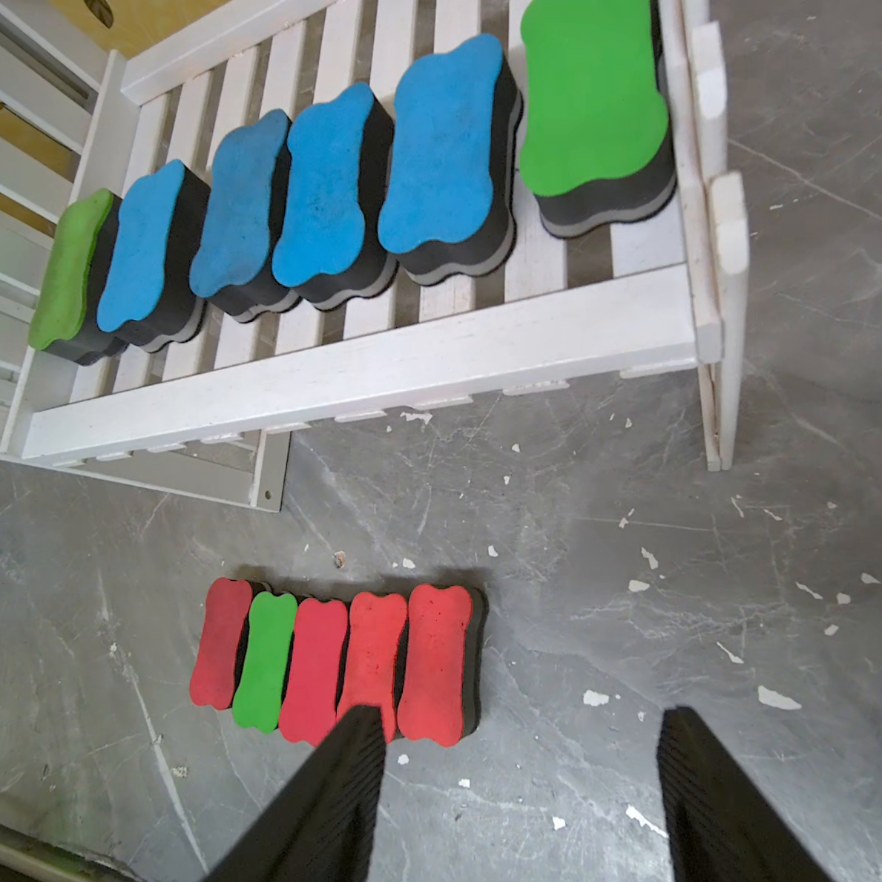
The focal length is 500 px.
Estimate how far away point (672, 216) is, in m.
0.13
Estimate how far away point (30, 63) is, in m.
0.24
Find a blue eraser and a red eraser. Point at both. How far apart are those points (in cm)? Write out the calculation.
Blue eraser: pixel (231, 276), depth ≈ 17.6 cm
Red eraser: pixel (320, 625), depth ≈ 28.5 cm
Gap in the image plane ≈ 15.1 cm
Depth gap = 28.5 - 17.6 = 10.9 cm
Total distance = sqrt(gap in the image plane^2 + depth gap^2) = sqrt(15.1^2 + 10.9^2) = 18.6 cm
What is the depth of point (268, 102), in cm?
23.1
